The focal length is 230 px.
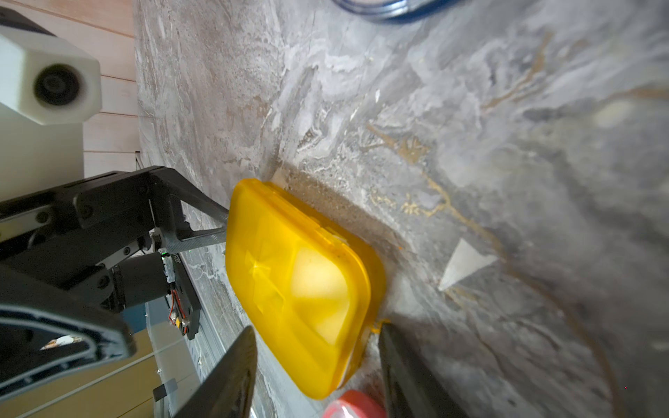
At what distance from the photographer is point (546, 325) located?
0.06 meters

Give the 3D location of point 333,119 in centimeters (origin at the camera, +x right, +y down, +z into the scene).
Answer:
(0.5, -3.6, 10.3)

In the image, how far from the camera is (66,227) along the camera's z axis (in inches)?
5.11

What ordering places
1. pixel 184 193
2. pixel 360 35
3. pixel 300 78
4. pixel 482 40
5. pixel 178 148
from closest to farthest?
pixel 482 40 → pixel 360 35 → pixel 300 78 → pixel 184 193 → pixel 178 148

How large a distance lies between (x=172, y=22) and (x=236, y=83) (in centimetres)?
15.5

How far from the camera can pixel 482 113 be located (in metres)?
0.07

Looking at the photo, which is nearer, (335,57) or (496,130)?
(496,130)

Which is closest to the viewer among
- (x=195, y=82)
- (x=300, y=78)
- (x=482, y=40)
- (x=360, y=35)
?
(x=482, y=40)

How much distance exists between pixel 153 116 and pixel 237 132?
272mm

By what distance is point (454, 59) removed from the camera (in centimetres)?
6.8

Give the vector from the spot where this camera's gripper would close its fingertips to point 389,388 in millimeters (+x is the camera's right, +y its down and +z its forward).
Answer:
(24, 12, -9)

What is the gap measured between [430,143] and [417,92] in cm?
1.6

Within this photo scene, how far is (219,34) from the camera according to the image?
0.551ft

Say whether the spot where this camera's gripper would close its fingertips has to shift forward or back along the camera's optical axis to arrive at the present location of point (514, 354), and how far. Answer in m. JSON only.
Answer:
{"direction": "back", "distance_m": 0.029}

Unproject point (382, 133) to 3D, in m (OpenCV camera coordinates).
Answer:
(0.023, -0.025, 0.087)

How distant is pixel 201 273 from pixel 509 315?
0.28 meters

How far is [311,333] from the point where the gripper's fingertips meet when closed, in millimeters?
5

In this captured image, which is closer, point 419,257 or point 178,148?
point 419,257

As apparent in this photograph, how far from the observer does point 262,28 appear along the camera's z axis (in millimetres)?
131

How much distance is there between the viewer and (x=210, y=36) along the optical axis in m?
0.18

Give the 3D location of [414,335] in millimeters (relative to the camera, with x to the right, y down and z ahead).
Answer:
(35, 46, 88)

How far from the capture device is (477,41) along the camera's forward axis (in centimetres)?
6.4

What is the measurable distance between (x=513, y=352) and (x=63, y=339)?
14.8 cm

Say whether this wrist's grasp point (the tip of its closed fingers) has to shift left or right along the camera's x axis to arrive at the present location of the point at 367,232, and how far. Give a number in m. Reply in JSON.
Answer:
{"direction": "right", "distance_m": 0.019}

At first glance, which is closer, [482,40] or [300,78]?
[482,40]

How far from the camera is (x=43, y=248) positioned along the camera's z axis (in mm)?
118
